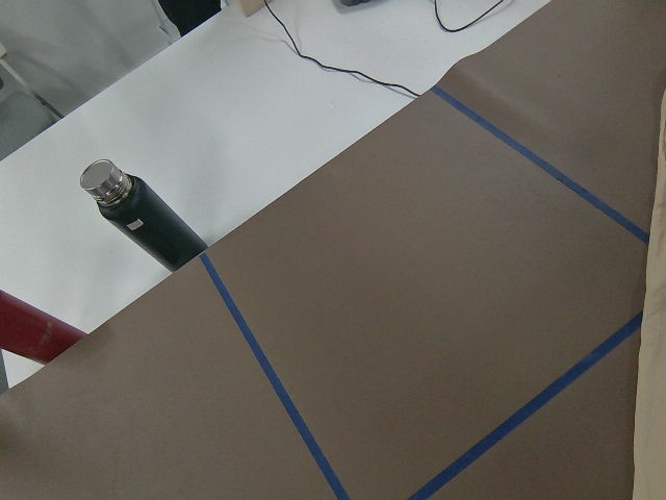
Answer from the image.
camera-to-pixel (336, 332) distance = 546 millimeters
camera-to-pixel (579, 303) distance = 487 millimeters
pixel (252, 394) z-depth = 537 millimeters
straight-line distance pixel (579, 303) to pixel (308, 326) = 287 millimeters
